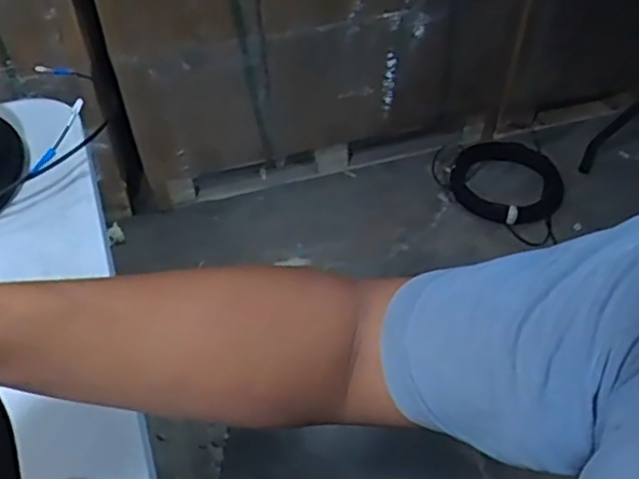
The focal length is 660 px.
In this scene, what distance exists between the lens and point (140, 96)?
4.983ft

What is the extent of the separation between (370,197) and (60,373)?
1.48 metres

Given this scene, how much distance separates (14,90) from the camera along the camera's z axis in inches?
56.13

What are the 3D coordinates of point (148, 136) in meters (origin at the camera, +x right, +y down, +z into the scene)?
(-0.415, -0.250, 1.617)

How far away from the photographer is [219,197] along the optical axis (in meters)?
1.81

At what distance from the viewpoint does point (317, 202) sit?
5.649ft

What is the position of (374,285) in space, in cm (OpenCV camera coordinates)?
(3.3, 2.8, 39.8)

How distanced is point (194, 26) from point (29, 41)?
332mm

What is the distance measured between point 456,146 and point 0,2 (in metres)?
1.17

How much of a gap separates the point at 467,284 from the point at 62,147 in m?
0.62

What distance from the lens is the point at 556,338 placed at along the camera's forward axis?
29.9 centimetres

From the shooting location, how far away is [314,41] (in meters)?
1.51

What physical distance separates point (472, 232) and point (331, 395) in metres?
1.33

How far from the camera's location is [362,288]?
1.297ft

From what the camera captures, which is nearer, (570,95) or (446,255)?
(446,255)

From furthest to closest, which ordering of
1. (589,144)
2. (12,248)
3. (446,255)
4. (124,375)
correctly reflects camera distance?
(589,144)
(446,255)
(12,248)
(124,375)

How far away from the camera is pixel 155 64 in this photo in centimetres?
146.0

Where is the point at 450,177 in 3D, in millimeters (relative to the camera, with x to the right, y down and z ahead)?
(351, -166, 1773)

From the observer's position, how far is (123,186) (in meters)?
1.68

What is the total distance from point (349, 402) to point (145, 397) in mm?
117

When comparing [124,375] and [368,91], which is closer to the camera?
[124,375]

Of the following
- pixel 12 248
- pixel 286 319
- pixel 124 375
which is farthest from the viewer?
pixel 12 248
